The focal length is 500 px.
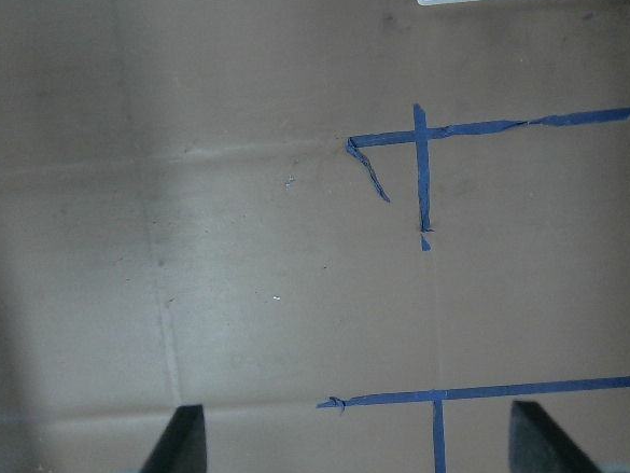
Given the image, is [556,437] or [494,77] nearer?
[556,437]

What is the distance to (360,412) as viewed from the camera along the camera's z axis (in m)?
0.48

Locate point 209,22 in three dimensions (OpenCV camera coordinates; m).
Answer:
(-0.090, -0.184, 0.429)

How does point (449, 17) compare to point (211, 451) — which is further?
point (211, 451)

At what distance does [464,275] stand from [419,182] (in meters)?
0.09

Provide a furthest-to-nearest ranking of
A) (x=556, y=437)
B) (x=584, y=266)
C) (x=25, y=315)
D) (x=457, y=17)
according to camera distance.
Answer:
(x=25, y=315), (x=584, y=266), (x=457, y=17), (x=556, y=437)

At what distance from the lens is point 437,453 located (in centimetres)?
48.0

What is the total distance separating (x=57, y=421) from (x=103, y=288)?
149 mm

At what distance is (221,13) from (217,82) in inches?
2.25

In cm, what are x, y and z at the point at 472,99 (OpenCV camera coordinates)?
(13.4, -11.7, 42.7)

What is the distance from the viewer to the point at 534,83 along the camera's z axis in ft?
1.38

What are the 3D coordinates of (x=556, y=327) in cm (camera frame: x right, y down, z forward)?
(21.9, 8.2, 45.4)

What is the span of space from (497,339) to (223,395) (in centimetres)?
26.3

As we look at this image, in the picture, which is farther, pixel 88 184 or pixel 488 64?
pixel 88 184

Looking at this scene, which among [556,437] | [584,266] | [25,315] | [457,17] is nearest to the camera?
[556,437]

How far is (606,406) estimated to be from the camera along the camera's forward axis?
0.46 meters

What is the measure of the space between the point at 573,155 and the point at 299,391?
12.80 inches

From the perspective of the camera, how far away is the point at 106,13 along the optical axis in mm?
432

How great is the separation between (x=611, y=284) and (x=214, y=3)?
16.75 inches

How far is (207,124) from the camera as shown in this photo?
1.452ft

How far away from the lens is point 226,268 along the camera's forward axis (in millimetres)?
463

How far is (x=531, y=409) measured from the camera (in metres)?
0.14

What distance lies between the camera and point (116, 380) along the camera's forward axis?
487 mm
